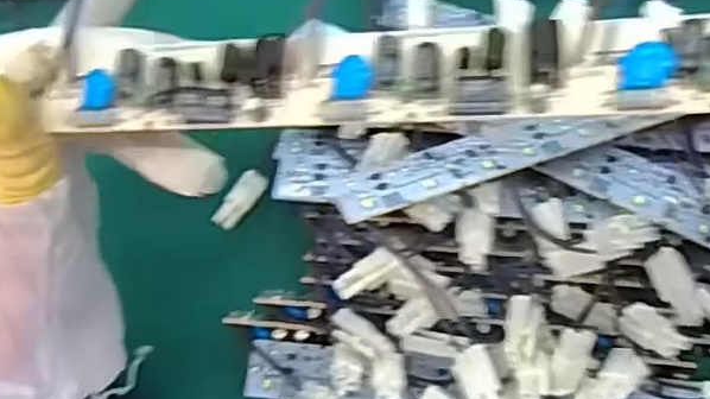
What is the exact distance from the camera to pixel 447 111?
0.572 ft

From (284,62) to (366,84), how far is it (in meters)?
0.02

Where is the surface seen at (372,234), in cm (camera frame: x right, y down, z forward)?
(0.7, 1.5, 32.3)

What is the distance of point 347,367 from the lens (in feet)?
0.88

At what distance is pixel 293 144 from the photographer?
33.2 cm

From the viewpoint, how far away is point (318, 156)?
1.064 ft

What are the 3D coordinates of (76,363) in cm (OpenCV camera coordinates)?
(-8.6, 5.0, 23.1)

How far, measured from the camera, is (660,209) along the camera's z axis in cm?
28.9

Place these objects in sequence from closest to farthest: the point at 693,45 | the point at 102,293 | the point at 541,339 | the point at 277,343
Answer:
1. the point at 693,45
2. the point at 102,293
3. the point at 541,339
4. the point at 277,343

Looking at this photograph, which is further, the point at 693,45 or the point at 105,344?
the point at 105,344

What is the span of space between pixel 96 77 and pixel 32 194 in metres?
0.04

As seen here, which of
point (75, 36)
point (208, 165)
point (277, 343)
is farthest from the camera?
point (277, 343)

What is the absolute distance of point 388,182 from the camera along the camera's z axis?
0.902 feet

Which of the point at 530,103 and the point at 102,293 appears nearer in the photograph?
the point at 530,103

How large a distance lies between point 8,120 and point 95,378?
10.5 cm

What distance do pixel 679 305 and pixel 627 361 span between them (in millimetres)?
31

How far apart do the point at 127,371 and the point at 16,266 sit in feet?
0.23

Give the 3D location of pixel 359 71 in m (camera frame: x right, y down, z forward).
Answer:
(0.001, -0.029, 0.174)

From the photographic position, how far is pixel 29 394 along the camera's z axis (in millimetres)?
222

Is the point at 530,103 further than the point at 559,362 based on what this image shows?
No

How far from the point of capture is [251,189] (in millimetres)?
325

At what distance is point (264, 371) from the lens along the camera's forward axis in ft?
1.07
